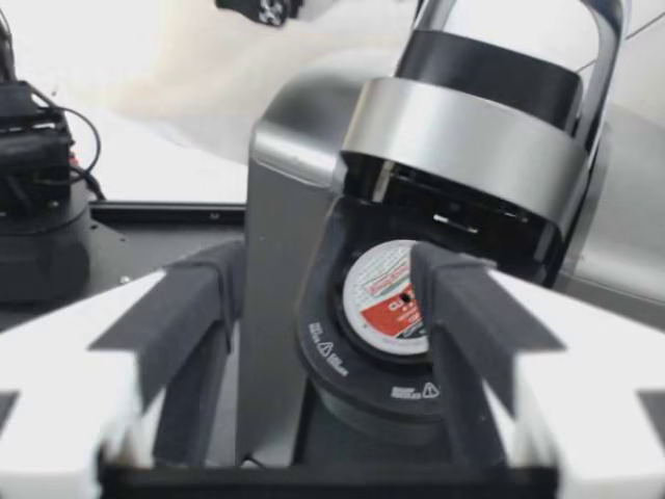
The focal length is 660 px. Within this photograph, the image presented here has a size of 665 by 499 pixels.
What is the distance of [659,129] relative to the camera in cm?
42.4

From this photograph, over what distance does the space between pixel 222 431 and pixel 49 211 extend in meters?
0.252

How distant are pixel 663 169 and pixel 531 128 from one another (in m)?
0.171

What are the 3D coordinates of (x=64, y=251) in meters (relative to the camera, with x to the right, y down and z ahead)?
(-0.237, -0.007, 0.594)

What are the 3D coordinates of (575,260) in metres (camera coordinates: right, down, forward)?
(0.117, 0.001, 0.316)

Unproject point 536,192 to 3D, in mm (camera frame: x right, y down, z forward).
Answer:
(76, -25, 244)

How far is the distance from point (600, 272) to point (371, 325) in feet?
0.407

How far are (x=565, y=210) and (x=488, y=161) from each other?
0.044 m

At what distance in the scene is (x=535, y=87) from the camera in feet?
0.827

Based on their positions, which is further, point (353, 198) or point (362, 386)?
point (353, 198)

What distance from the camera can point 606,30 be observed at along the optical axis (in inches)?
12.87

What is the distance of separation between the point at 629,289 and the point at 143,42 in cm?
79.4

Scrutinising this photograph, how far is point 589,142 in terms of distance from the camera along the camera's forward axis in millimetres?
319

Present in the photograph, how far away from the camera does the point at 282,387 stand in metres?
0.435

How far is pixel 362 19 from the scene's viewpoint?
2.841ft

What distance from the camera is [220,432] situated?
1.796 feet

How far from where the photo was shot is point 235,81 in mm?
929

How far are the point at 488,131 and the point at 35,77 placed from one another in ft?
3.050

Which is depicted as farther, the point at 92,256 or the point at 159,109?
the point at 159,109

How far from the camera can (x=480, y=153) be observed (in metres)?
0.239

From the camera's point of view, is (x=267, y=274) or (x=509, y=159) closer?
(x=509, y=159)

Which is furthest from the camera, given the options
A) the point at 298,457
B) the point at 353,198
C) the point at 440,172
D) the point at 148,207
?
the point at 148,207

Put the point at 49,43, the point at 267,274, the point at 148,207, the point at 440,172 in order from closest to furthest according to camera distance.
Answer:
the point at 440,172 < the point at 267,274 < the point at 148,207 < the point at 49,43
